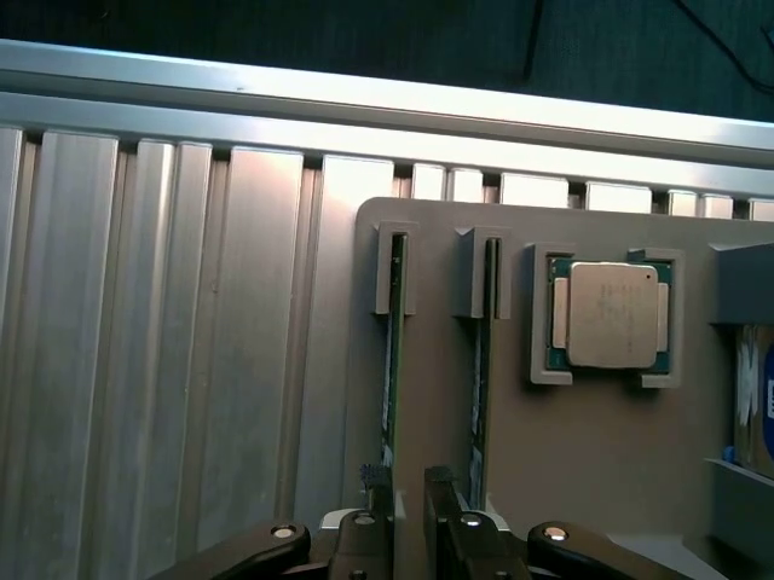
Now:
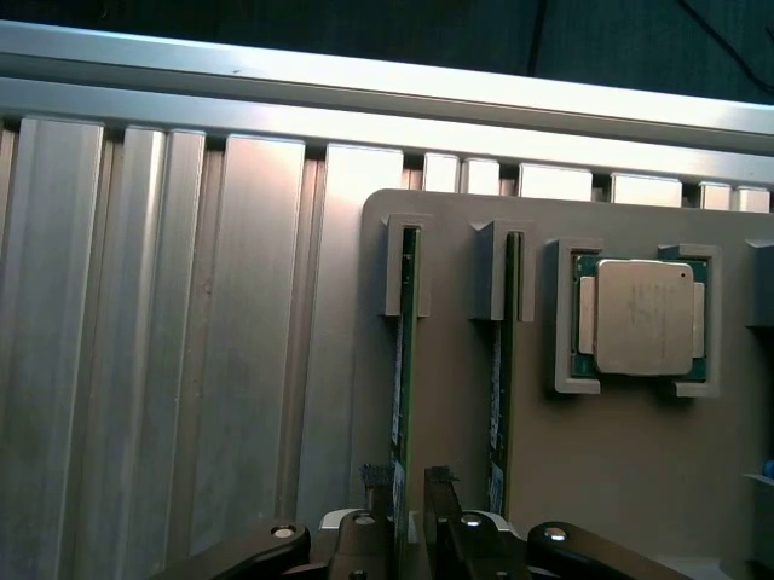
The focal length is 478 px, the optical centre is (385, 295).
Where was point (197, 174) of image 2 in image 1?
[205, 183]
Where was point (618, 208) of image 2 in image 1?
[590, 215]
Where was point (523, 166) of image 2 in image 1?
[504, 175]
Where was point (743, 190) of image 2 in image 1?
[708, 197]
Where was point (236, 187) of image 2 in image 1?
[240, 195]
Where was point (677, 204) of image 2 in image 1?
[647, 211]
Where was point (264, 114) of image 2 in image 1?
[266, 127]
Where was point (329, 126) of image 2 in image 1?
[326, 139]
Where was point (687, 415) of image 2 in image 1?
[652, 404]
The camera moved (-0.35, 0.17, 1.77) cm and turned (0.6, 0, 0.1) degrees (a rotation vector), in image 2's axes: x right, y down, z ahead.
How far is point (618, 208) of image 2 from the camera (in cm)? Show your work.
In image 1: (590, 215)
Lens distortion: small
Corrected for the turn = (590, 215) rotated by (-0.6, 0, -0.1) degrees = (590, 220)
Shift in x = 590 - 618 = -28 px
Pixels from centre = 590 - 385 = 205 px
Depth = (focal length · move right - pixels from centre · move ahead) / shift = (478 · (-0.35) - 205 · 1.77) / (-28) = (-167.3 - 362.85) / (-28) = -530.15 / (-28) = 18.9 cm
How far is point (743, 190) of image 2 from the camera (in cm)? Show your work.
In image 1: (708, 197)
Lens distortion: small
Corrected for the turn = (708, 197) rotated by (-0.6, 0, -0.1) degrees = (707, 202)
Shift in x = 707 - 743 = -36 px
Pixels from centre = 707 - 385 = 322 px
Depth = (focal length · move right - pixels from centre · move ahead) / shift = (478 · (-0.35) - 322 · 1.77) / (-36) = (-167.3 - 569.94) / (-36) = -737.24 / (-36) = 20.5 cm
